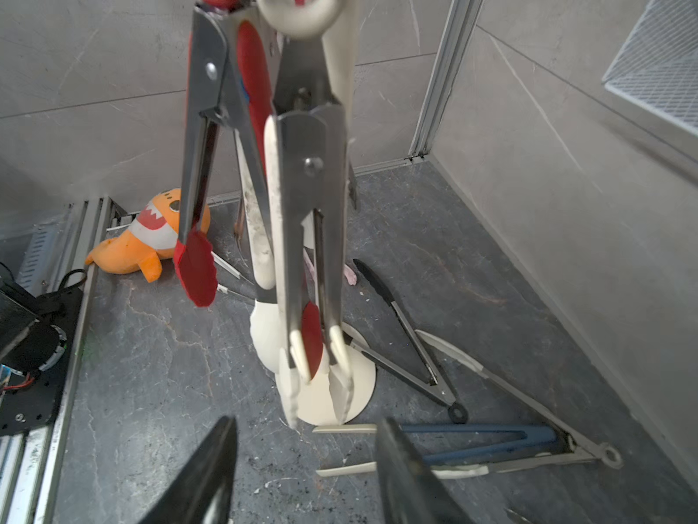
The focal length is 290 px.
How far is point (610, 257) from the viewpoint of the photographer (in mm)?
435

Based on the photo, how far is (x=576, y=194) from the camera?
1.500ft

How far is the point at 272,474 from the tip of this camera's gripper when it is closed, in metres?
0.312

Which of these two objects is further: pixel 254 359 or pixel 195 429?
pixel 254 359

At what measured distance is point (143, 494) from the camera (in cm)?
30.7

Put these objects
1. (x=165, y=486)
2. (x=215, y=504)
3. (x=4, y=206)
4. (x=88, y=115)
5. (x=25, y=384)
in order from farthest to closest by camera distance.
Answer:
(x=4, y=206) → (x=88, y=115) → (x=25, y=384) → (x=165, y=486) → (x=215, y=504)

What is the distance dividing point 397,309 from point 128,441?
39.1cm

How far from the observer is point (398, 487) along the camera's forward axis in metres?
0.080

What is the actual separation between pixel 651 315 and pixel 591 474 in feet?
0.627

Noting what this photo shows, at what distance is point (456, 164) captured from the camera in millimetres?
666

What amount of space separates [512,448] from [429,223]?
345mm

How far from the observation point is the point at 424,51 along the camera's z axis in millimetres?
590

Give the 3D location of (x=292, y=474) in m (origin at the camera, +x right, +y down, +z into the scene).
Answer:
(-0.069, 0.233, 0.337)

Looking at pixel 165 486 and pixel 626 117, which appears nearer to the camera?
pixel 165 486

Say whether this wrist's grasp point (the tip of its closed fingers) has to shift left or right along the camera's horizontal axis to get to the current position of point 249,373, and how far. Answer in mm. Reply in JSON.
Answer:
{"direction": "left", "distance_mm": 128}

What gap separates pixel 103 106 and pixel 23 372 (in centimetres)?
40.5

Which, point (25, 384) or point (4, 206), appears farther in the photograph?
point (4, 206)

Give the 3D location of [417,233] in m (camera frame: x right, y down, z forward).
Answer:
(0.121, -0.049, 0.565)

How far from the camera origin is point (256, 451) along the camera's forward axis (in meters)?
0.344

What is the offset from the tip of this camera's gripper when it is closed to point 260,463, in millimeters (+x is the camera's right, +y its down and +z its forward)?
(-95, 173, 244)

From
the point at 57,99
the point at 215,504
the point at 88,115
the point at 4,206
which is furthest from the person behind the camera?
the point at 4,206

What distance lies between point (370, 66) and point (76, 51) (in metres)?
0.486

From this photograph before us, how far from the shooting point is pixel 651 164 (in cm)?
38.0

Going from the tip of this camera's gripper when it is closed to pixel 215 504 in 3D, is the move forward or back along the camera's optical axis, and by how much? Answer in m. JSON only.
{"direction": "back", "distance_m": 0.023}

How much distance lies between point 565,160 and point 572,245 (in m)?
0.115

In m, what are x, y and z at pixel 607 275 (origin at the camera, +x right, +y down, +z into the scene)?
(0.341, 0.017, 0.445)

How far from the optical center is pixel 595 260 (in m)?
0.454
